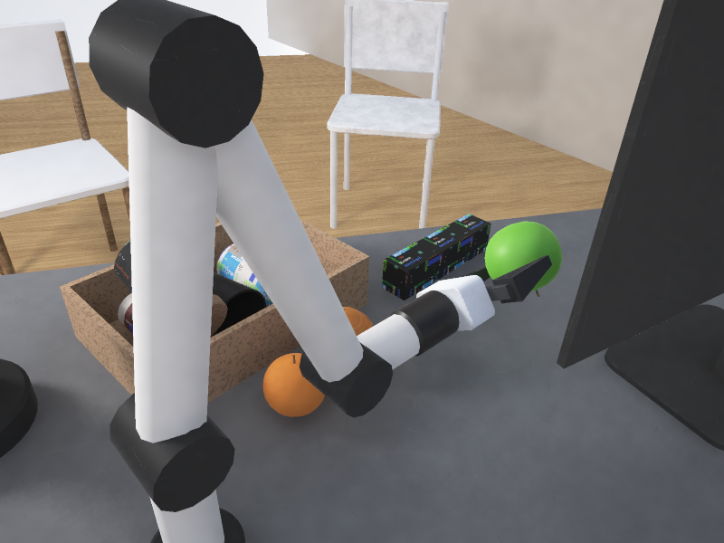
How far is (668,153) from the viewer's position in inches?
15.08

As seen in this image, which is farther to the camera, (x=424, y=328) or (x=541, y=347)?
(x=541, y=347)

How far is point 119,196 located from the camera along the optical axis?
2672 mm

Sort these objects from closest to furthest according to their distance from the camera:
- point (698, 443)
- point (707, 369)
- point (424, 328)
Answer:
1. point (424, 328)
2. point (698, 443)
3. point (707, 369)

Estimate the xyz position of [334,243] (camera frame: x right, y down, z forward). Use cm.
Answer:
(-3.6, -3.6, 75.3)

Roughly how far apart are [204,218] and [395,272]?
1.596ft

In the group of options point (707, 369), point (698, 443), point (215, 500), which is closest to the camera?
point (215, 500)

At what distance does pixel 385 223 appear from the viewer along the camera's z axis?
8.320 feet

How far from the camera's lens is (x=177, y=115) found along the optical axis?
0.250m

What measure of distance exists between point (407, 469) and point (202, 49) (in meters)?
0.434

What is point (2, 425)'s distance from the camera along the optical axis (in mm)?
540

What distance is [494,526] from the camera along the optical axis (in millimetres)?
507

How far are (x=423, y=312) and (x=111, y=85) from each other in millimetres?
347

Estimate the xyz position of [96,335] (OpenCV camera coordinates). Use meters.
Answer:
(-0.287, 0.069, 0.625)

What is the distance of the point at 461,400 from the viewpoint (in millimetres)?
629

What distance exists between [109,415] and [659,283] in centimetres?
53.8

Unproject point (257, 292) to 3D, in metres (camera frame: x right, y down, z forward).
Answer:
(-0.122, 0.025, 0.675)

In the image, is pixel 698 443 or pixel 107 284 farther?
pixel 107 284

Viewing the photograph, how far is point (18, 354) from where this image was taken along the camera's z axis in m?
0.668

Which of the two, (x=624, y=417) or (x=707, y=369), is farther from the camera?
(x=707, y=369)

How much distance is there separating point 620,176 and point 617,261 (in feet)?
0.250

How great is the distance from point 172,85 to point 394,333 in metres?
0.329

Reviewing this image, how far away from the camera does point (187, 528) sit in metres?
0.399
